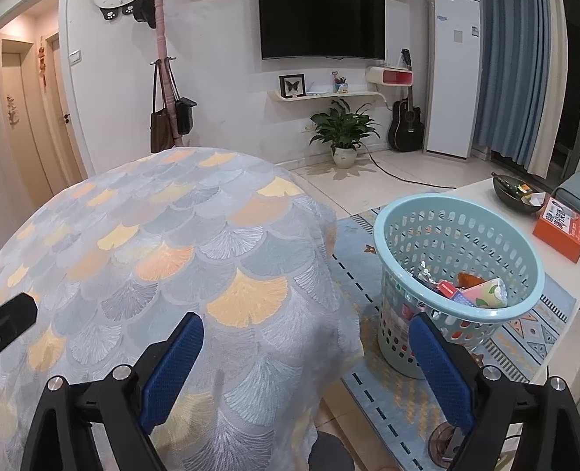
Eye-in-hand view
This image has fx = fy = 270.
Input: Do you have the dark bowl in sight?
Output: Yes
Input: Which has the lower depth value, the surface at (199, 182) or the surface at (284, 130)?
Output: Going with the surface at (199, 182).
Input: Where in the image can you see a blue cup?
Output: I can't see the blue cup here.
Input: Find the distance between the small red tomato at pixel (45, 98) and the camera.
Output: I don't see a small red tomato.
